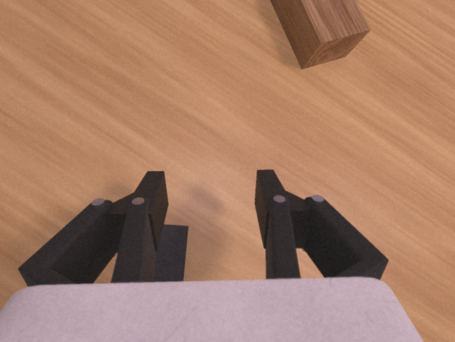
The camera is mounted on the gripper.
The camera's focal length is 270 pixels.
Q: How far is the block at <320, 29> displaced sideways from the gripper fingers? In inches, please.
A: 2.8 in to the right
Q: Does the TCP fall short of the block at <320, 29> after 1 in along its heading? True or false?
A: True
